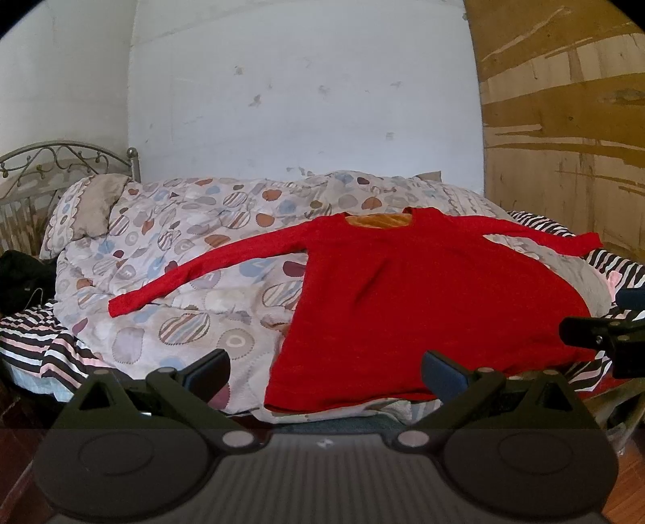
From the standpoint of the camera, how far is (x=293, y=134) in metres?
1.639

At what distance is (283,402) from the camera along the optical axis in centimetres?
24.9

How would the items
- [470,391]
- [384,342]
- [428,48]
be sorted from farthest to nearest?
[428,48], [384,342], [470,391]

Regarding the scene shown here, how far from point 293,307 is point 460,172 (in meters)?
1.673

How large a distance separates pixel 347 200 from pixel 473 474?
0.862 m

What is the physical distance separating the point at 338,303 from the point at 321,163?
4.935 feet

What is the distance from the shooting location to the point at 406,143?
161.4 cm

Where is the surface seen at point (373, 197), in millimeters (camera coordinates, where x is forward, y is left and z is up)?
(853, -141, 243)

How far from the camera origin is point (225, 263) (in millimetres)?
547

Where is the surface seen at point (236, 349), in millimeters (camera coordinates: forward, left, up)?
(338, 107, -83)

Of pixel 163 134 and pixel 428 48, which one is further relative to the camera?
pixel 163 134

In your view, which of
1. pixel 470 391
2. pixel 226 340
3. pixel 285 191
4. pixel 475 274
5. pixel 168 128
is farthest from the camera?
pixel 168 128

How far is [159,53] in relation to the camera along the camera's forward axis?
140.7cm

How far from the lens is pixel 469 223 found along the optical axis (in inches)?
26.68

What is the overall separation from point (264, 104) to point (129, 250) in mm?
1303

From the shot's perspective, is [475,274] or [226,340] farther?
[475,274]

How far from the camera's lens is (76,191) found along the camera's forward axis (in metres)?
0.791

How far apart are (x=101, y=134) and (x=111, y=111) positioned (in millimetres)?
218

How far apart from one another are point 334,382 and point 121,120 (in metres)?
2.255

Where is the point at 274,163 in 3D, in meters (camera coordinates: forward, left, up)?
(1.711, 0.312, 0.705)

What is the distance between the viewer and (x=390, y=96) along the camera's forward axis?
1.514m

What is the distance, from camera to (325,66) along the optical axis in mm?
1469

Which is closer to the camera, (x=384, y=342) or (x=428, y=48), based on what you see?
(x=384, y=342)
